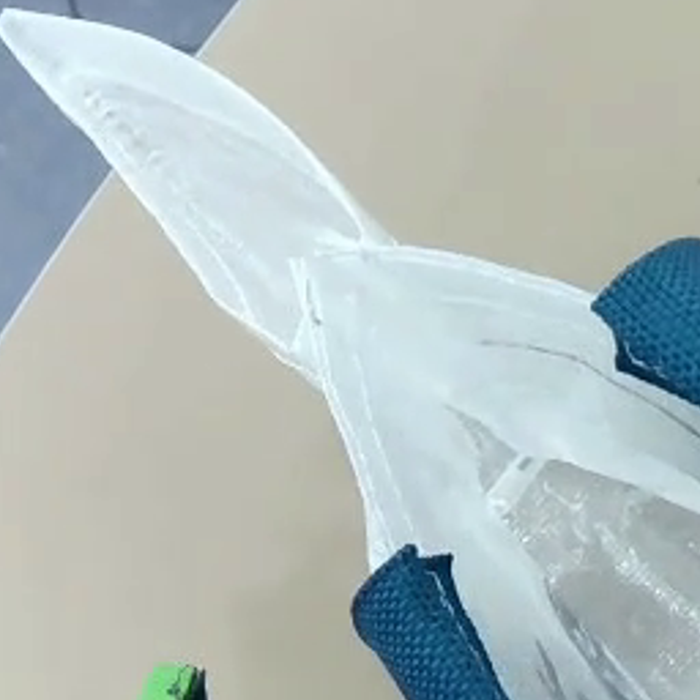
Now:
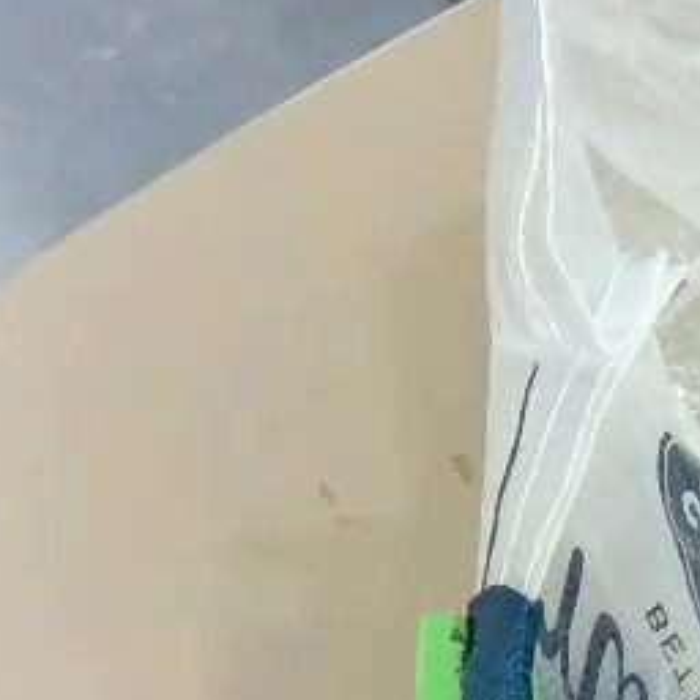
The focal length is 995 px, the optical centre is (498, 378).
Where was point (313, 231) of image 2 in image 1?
out of view
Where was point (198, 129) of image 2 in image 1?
out of view
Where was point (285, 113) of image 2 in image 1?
out of view
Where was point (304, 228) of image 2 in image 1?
out of view
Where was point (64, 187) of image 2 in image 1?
out of view
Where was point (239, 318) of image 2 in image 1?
out of view
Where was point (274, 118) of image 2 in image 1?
out of view
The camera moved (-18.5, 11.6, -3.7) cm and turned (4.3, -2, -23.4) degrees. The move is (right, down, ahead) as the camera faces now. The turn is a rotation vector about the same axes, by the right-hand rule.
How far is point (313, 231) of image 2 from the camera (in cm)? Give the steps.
In image 1: out of view, so can't triangulate
Estimated depth: about 42.4 cm
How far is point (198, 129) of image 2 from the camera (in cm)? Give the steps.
In image 1: out of view, so can't triangulate
Estimated depth: about 139.3 cm
